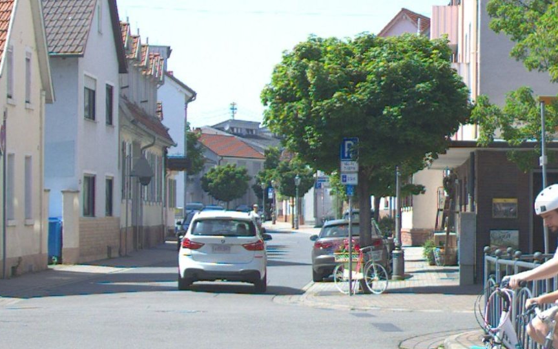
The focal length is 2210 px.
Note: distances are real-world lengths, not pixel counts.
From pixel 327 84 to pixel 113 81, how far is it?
23.6 meters

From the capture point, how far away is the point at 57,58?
2174 inches

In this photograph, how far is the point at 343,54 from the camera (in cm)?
4313

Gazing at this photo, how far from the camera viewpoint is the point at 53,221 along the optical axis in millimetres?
54910

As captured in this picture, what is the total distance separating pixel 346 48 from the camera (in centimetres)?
4340

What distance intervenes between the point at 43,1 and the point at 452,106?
1473cm

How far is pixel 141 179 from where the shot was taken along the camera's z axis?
71722 millimetres

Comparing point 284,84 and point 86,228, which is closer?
point 284,84

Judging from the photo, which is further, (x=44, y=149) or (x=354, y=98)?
(x=44, y=149)

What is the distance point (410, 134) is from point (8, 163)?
34.5 ft

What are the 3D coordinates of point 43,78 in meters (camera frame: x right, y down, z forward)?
(-5.61, -2.27, 53.17)

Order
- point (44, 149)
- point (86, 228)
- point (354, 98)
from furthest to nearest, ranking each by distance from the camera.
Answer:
point (86, 228)
point (44, 149)
point (354, 98)

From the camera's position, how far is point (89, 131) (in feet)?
205

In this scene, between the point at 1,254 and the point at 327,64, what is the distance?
986cm

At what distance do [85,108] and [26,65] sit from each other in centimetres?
1139

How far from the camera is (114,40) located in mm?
65417

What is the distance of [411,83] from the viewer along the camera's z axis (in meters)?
42.0

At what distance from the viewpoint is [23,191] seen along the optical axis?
1980 inches

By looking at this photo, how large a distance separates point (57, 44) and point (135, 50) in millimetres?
14777

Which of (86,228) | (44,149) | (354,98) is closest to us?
(354,98)

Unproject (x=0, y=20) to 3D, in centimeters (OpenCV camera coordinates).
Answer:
(-591, -325, 4753)

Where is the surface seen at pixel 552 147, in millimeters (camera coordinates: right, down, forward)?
(4999, -492, 40313)
